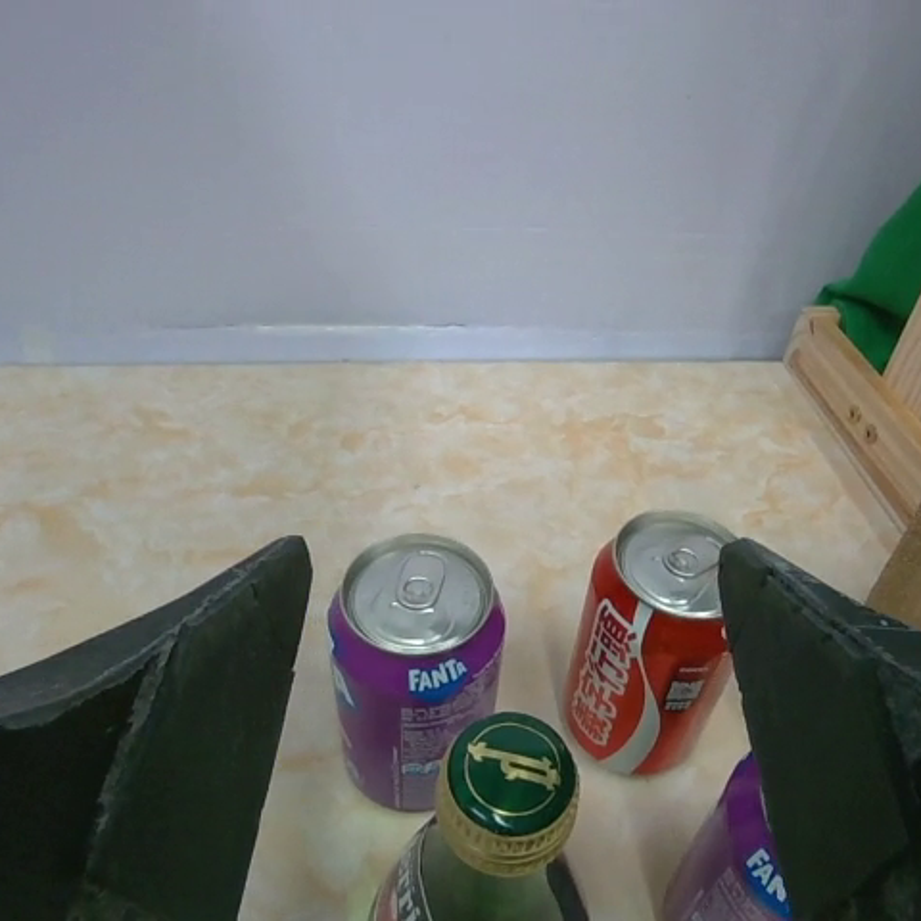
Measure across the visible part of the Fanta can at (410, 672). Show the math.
Physical span ≈ 5.8 cm
Endpoints: (335, 681), (499, 663)
Span in the image = sqrt((499 - 335)^2 + (681 - 663)^2) = 165 px
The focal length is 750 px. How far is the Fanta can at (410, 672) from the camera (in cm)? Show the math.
Distance from the camera = focal length * physical span / span in the image = 750 * 5.8 / 165 = 26.4 cm
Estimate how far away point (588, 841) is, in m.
0.314
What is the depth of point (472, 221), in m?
0.542
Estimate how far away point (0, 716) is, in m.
0.066
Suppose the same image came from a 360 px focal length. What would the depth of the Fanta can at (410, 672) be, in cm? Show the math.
Distance from the camera = focal length * physical span / span in the image = 360 * 5.8 / 165 = 12.7 cm
